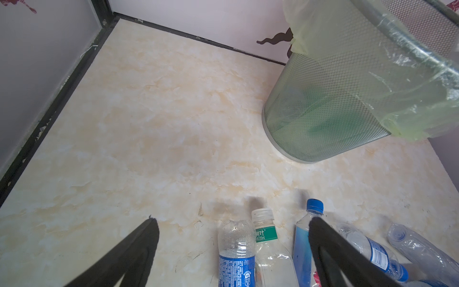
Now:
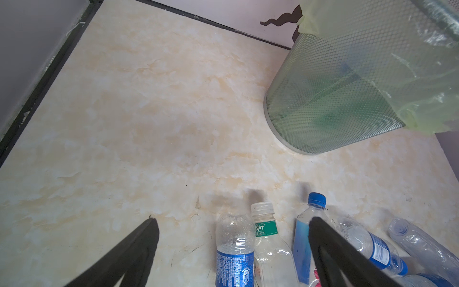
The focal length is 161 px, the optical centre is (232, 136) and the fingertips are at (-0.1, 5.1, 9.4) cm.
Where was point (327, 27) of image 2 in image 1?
[315, 49]
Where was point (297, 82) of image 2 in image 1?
[291, 96]
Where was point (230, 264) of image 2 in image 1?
[232, 267]
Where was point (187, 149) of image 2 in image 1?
[190, 159]
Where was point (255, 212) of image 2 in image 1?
[255, 219]
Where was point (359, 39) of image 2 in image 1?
[342, 59]
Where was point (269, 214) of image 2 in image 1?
[269, 220]
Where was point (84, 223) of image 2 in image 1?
[94, 229]
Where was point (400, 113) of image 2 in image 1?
[384, 122]
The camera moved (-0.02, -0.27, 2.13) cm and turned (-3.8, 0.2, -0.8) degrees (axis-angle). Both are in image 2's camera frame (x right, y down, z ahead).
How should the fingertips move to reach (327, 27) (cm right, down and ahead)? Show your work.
In image 1: (315, 49)
Lens distortion: small
Without the rotation = (315, 49) rotated by (3.8, -0.2, 0.8) degrees = (319, 36)
Shift in y = 36 − 27 = 9 px, too small to triangulate
Estimated depth ≈ 20.0 cm
Right of the camera ≈ 11.9 cm
Down from the camera ≈ -12.7 cm
From the fingertips = (right, down, depth) − fingertips = (11.9, -12.7, 20.0) − (-0.1, 5.1, 9.4) = (12.0, -17.8, 10.6) cm
Between the fingers? no
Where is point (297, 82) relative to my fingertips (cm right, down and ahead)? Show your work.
In image 1: (291, 96)
Lens distortion: small
Without the rotation = (291, 96) rotated by (3.8, -0.2, 0.8) degrees = (292, 85)
Shift in x = 292 − 297 = -5 px, too small to triangulate
Estimated depth ≈ 28.1 cm
Right of the camera ≈ 11.5 cm
Down from the camera ≈ -8.8 cm
From the fingertips = (right, down, depth) − fingertips = (11.5, -8.8, 28.1) − (-0.1, 5.1, 9.4) = (11.6, -13.9, 18.7) cm
Between the fingers? no
